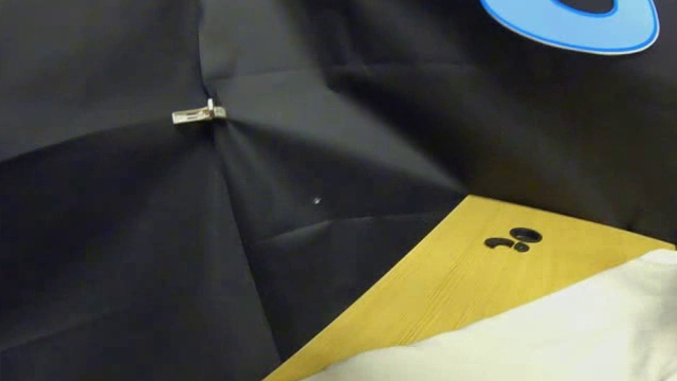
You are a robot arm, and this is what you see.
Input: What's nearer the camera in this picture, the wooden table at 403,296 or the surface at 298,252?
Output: the wooden table at 403,296
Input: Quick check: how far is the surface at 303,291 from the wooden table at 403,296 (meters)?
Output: approximately 0.324 meters
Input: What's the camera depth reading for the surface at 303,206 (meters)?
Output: approximately 0.643 meters
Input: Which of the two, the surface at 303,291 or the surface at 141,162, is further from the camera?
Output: the surface at 303,291
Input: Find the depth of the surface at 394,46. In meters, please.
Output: approximately 0.530 meters
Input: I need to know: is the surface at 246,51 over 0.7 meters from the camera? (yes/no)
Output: no
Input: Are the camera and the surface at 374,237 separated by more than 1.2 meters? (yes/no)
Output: no
